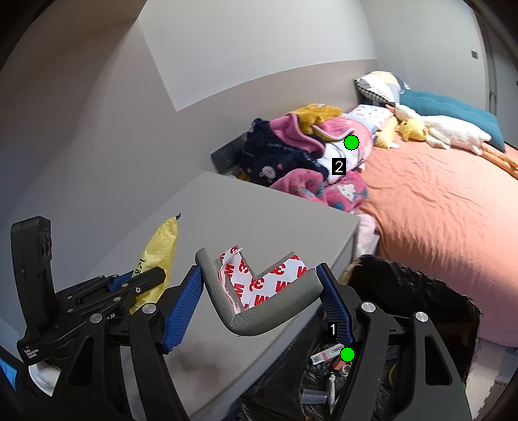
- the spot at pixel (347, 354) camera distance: 35.1 cm
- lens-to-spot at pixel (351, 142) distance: 69.9 cm
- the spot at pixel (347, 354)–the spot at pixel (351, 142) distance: 73.3 cm
